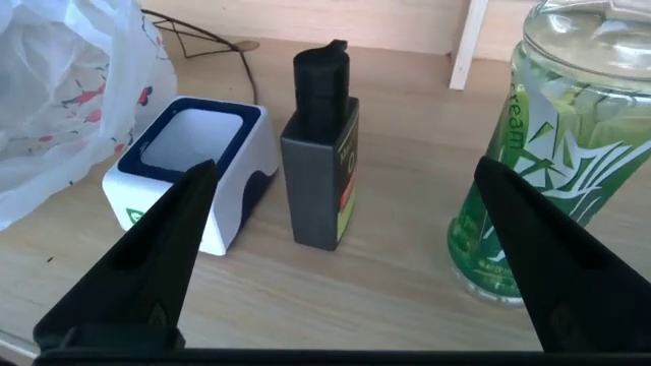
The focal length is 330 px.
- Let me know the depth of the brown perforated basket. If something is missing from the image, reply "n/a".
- n/a
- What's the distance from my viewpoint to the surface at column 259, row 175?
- Approximately 276 millimeters
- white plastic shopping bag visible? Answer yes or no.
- Yes
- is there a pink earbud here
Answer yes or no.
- No
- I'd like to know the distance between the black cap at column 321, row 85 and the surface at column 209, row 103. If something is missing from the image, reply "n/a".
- Approximately 153 millimeters
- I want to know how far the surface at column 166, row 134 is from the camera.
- Approximately 270 millimeters
